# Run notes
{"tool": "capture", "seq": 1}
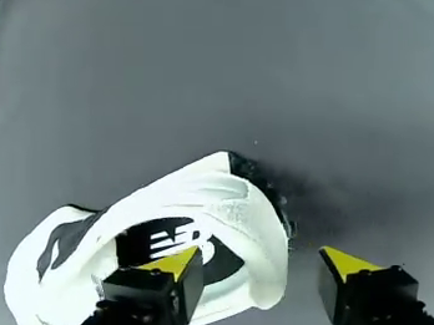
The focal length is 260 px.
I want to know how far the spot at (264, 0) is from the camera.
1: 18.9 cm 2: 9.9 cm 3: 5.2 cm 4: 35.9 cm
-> 1
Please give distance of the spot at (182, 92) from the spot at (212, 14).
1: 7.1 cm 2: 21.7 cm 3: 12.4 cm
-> 1
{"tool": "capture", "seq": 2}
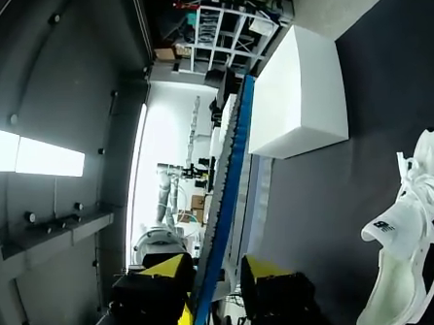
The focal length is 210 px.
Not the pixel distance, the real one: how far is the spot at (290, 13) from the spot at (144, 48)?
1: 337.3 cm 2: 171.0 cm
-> 1
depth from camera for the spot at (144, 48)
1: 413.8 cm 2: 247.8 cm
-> 1
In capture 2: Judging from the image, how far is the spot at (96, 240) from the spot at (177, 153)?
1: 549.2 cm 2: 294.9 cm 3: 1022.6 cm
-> 2
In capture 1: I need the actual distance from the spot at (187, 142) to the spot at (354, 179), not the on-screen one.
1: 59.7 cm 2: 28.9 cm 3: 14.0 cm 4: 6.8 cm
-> 3
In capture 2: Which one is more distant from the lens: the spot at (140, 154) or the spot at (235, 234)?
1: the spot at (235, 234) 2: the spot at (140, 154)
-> 2
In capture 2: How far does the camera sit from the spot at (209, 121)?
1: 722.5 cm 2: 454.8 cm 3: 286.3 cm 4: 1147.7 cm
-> 2
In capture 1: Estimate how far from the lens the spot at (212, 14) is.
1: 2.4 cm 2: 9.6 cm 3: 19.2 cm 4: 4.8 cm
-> 3
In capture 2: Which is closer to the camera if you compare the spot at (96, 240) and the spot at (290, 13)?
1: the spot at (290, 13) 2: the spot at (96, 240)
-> 1
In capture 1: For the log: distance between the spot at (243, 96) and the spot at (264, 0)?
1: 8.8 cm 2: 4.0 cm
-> 1
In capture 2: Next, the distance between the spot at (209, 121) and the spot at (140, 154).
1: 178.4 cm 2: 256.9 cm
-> 1
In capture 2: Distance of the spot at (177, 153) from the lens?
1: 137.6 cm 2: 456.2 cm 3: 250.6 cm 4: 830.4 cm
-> 2
